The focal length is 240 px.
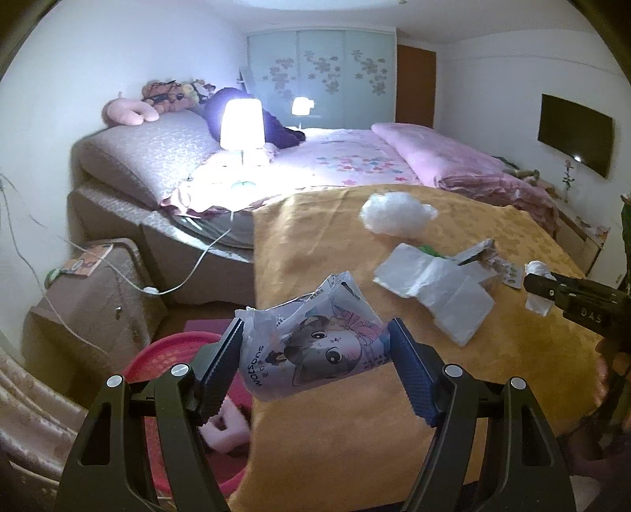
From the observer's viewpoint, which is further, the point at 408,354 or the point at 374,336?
the point at 374,336

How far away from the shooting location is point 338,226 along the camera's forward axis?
35.7 centimetres

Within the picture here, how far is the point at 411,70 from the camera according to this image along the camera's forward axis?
2.683m

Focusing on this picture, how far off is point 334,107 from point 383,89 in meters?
0.812

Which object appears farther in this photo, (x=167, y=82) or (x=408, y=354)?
(x=167, y=82)

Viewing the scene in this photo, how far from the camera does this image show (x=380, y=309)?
0.234 metres

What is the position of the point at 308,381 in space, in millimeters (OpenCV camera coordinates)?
(-3, 52, 97)

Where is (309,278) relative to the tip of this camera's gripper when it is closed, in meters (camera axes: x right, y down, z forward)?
(-0.006, -0.017, 0.138)

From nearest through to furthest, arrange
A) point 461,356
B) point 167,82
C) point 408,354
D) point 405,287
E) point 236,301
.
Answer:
point 408,354 < point 461,356 < point 405,287 < point 236,301 < point 167,82

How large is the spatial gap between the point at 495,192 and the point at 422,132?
1.057m

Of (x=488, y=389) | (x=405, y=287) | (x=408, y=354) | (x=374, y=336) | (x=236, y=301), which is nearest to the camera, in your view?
(x=488, y=389)

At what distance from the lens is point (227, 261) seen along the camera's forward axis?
831mm

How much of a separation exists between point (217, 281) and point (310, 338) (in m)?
0.872

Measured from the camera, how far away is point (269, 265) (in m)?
0.306

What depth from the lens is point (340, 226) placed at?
0.357 metres

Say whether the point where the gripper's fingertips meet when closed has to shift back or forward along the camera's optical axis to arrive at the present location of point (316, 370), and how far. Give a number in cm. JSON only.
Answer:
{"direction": "back", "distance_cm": 3.3}

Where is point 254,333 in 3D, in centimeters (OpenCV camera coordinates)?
(-2.7, 3.2, 10.4)

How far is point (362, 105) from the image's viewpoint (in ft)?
10.014

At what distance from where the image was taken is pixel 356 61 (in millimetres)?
2608

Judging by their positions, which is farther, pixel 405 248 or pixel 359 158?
pixel 359 158

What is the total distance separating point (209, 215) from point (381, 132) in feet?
5.208

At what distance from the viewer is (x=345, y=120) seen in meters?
3.206

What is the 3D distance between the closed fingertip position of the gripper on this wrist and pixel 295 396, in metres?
0.077

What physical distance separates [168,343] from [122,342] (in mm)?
656

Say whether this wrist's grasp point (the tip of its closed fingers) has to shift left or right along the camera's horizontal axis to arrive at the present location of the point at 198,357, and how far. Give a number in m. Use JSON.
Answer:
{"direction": "left", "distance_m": 0.045}

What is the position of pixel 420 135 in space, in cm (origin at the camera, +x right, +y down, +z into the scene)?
(73.1, -88.3, 141.6)

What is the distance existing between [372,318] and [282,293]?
0.492 ft
